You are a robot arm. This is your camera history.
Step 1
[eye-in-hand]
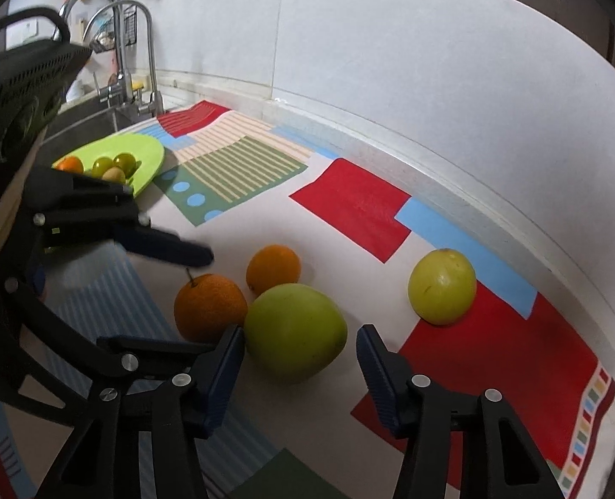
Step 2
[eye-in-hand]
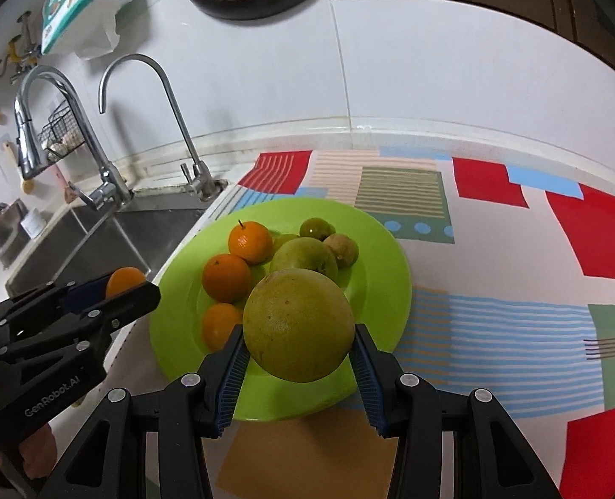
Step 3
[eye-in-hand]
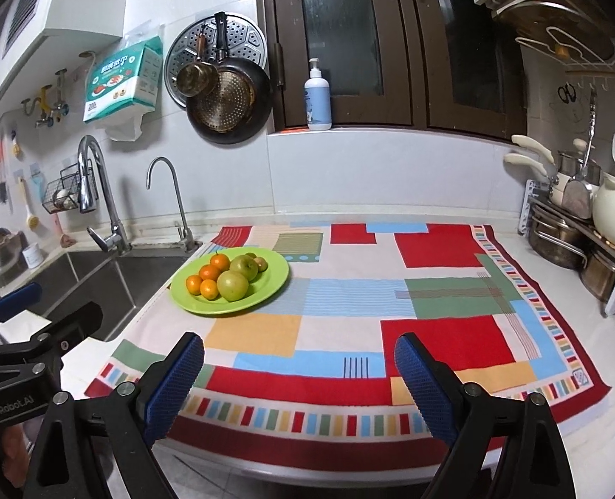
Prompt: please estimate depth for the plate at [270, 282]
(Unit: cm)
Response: around 43.7 cm

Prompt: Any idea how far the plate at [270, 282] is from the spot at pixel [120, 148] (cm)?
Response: around 68.0 cm

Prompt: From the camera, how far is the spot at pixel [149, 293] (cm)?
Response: around 48.6 cm

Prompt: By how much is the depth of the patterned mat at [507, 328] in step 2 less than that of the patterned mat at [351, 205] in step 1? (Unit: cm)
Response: 7.9 cm

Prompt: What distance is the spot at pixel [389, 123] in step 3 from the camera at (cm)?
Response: around 60.6 cm

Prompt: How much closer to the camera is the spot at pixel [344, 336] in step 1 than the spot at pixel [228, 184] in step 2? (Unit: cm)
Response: 28.0 cm

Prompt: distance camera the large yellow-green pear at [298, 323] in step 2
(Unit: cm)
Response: around 8.7 cm

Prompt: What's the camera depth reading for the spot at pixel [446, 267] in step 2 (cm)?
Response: around 20.5 cm

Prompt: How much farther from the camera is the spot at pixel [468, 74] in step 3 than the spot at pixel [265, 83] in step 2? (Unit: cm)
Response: 16.6 cm

